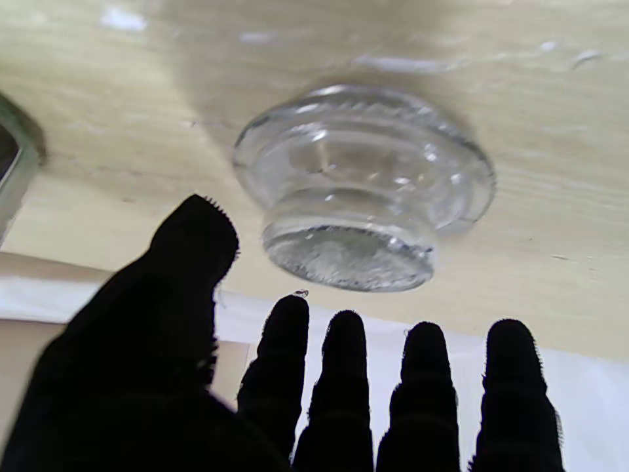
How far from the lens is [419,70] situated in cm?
10.5

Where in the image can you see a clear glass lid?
(362, 184)

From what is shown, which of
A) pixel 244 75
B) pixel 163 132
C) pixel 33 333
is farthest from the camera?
pixel 33 333

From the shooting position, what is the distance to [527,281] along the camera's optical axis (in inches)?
9.83

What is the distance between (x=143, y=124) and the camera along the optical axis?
0.16m

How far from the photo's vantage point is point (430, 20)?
0.09 meters

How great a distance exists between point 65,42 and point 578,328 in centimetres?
43.2

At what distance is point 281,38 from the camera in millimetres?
106

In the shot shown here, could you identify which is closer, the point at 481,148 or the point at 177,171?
the point at 481,148

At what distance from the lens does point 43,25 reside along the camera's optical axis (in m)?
0.12

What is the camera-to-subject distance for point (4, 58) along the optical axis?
13.8 cm

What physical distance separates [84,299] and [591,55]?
0.53m

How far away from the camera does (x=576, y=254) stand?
195 millimetres

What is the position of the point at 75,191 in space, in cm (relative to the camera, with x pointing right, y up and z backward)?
(-15.9, 2.9, -25.0)

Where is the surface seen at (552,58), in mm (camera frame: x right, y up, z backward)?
(63, 47, -91)

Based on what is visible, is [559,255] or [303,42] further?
[559,255]

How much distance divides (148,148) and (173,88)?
5.1 centimetres

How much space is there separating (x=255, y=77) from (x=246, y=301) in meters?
0.36
